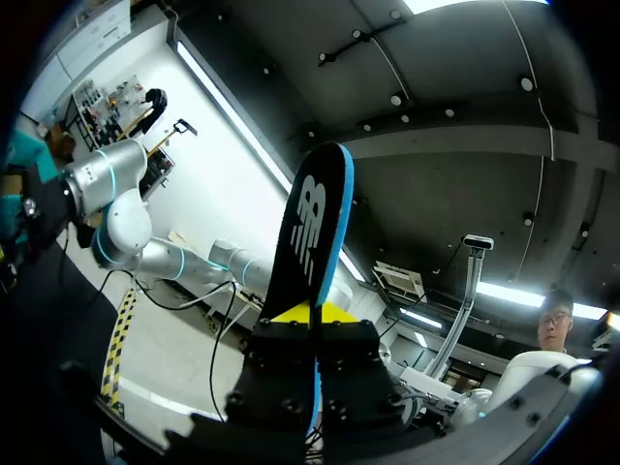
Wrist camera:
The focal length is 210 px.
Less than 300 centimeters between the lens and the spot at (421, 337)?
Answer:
No.
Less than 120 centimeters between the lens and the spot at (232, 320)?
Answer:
No.
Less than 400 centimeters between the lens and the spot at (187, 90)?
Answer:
Yes.
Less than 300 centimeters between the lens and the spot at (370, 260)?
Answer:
No.
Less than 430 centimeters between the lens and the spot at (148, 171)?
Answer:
Yes.
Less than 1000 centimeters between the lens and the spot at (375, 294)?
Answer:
Yes.
